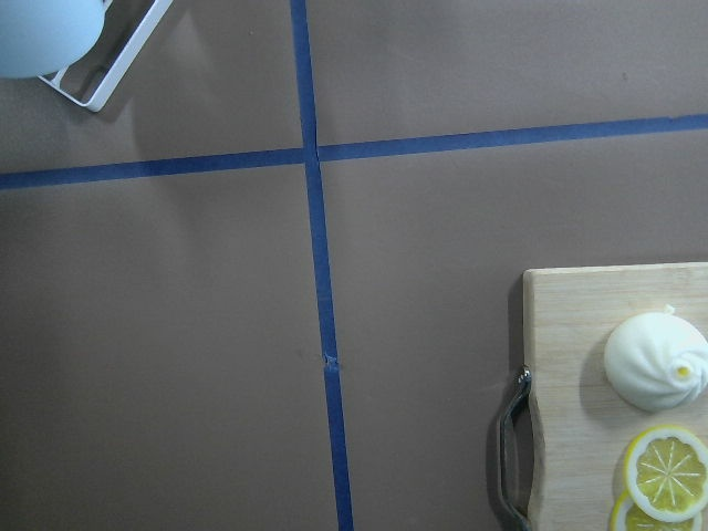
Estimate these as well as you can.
Need depth of the spot at column 204, row 499 from the camera. Use inches. Just the number.
Answer:
13.3
From the camera, how far is the spot at column 92, row 104? Use inches. Just the number.
Answer:
12.7
Is distance camera to the spot at column 360, row 179 smaller than 9 in?
Answer:
No.
